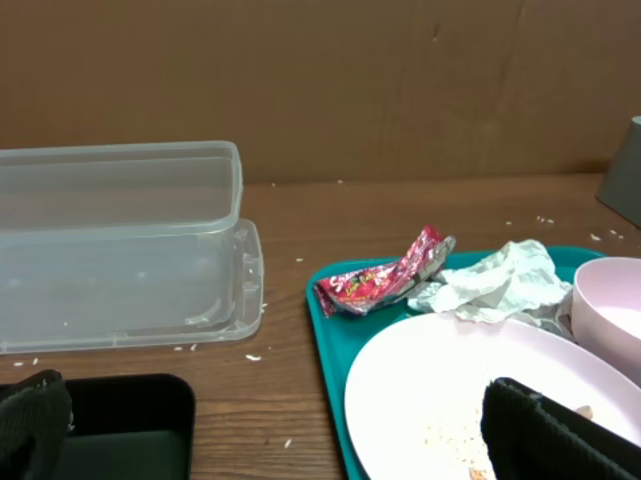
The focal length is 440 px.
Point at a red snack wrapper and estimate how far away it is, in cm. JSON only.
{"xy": [354, 292], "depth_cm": 36.5}
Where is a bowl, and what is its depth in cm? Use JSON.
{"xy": [637, 315], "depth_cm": 34.8}
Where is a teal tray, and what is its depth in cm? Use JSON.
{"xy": [343, 332], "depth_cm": 34.7}
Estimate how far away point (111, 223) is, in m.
0.466
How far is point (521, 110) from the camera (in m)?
0.586
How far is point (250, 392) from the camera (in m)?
0.302
